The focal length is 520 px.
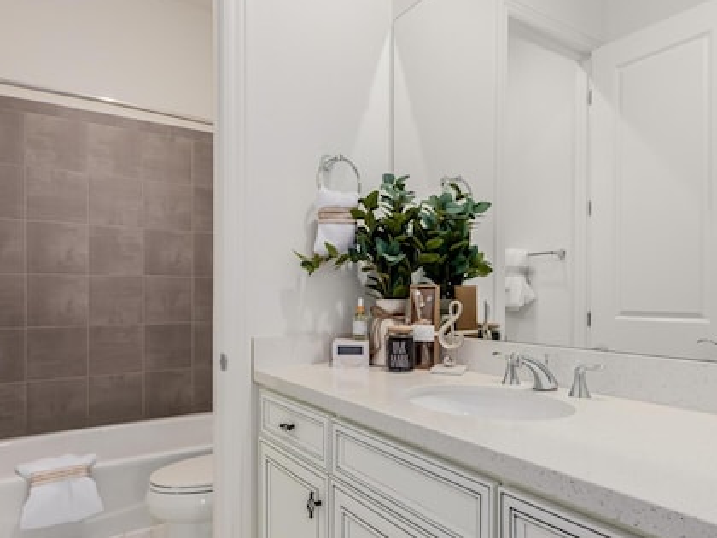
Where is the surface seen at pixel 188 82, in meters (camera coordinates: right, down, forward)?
(-0.99, -1.08, 3.09)

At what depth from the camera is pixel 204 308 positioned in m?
3.11

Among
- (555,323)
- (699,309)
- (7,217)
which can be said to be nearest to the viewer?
(699,309)

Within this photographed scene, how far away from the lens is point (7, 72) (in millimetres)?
2546

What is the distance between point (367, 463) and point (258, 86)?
1.18 metres

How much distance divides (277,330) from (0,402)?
172 centimetres

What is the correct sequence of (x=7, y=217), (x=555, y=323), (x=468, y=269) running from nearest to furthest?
(x=555, y=323) → (x=468, y=269) → (x=7, y=217)

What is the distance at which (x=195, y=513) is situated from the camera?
6.24 feet

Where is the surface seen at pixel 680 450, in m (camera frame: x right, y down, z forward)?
(0.49, 0.28, 0.77)

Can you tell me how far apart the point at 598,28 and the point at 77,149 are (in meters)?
2.51

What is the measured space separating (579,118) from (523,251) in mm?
381

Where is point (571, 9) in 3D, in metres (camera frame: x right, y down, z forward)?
(0.55, -0.66, 1.35)

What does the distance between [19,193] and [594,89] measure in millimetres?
2578

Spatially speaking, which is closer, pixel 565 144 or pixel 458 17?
pixel 565 144

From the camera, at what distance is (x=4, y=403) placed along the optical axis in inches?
98.4

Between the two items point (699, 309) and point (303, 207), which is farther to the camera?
point (303, 207)

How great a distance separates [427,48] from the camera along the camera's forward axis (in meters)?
1.85

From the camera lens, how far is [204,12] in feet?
10.3

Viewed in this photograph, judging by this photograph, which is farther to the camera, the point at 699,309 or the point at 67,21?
the point at 67,21

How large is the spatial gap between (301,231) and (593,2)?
103 cm

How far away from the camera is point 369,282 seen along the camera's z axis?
72.1 inches

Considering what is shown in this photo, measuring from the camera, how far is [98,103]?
279cm

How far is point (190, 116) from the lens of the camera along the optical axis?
307cm
